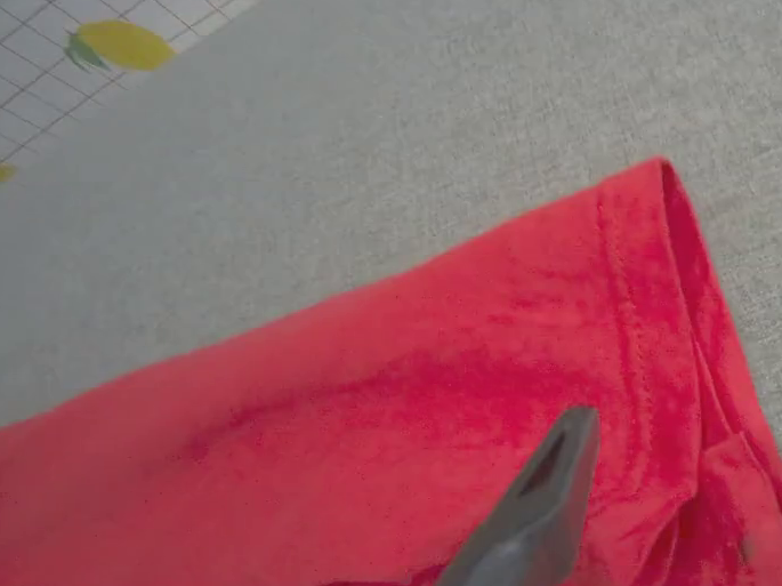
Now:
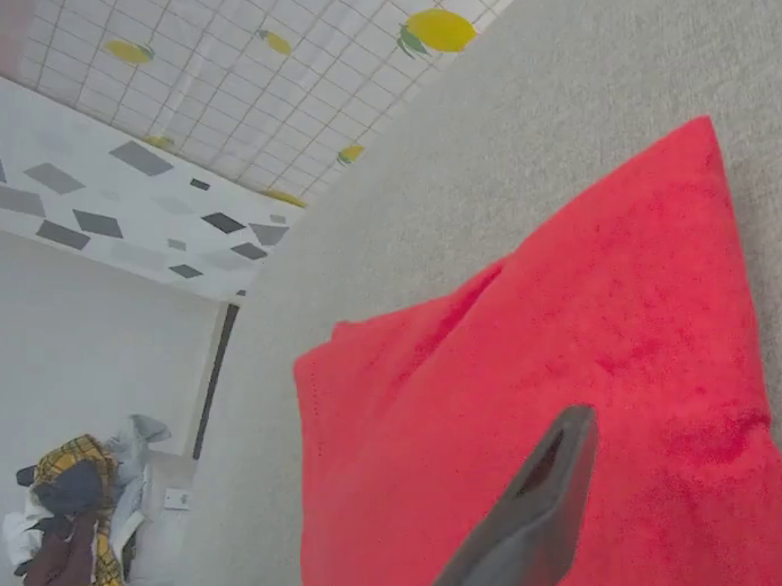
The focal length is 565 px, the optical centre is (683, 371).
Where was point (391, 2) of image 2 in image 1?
[55, 6]
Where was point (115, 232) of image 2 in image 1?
out of view
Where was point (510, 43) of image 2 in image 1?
[151, 105]
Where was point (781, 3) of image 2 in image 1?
[403, 125]
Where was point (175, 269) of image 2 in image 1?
out of view
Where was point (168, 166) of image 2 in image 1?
out of view
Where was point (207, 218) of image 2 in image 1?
out of view
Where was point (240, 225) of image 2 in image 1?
out of view
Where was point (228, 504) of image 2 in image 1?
out of view
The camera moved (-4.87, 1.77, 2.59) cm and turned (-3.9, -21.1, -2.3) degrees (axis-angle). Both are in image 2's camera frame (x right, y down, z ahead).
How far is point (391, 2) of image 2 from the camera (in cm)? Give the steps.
In image 1: (55, 6)
Lens distortion: too large to triangulate
Estimated depth ≈ 81.3 cm
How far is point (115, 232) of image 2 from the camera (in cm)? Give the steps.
In image 1: out of view, so can't triangulate
Estimated depth ≈ 122.7 cm
